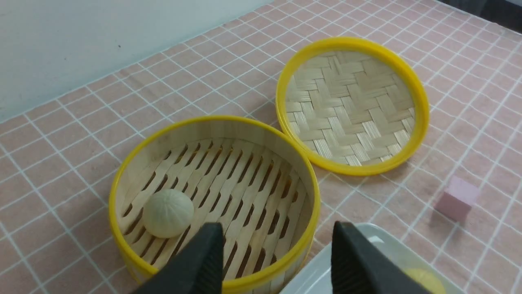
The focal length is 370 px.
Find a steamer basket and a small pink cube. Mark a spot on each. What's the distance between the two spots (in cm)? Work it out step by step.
Steamer basket: pixel (223, 158), depth: about 46.3 cm
Small pink cube: pixel (457, 200), depth: about 44.9 cm
Offset across the image: about 29.0 cm
Depth offset = 46.3 - 44.9 = 1.4 cm
Total distance = sqrt(offset across the image^2 + depth offset^2) = sqrt(29.0^2 + 1.4^2) = 29.0 cm
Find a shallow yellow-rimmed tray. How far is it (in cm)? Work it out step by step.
Location: (352, 99)
Edges: (300, 50), (404, 160)
Size in pixels = sqrt((404 - 300)^2 + (160 - 50)^2) = 151 px
Actual size: about 22.3 cm
Distance = focal length * actual size / size in pixels = 370 * 22.3 / 151 = 54.6 cm
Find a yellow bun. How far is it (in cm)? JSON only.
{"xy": [425, 276], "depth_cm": 37.4}
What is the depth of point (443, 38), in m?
0.781
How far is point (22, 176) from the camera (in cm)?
45.1
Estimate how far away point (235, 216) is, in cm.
40.8
